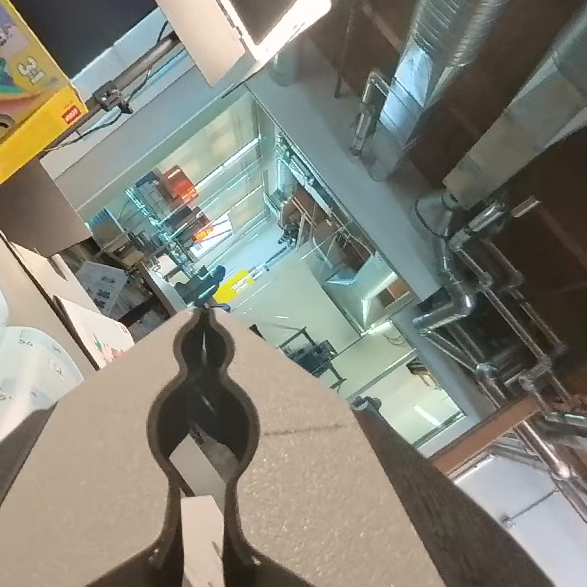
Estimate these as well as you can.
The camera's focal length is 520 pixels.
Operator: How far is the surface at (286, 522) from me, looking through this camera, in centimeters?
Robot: ~7.2 cm.
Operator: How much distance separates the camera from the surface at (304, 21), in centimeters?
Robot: ~62.7 cm.
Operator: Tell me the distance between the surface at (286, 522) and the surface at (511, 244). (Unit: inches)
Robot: ~203.6 in.
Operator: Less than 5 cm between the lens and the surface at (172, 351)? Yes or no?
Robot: No.
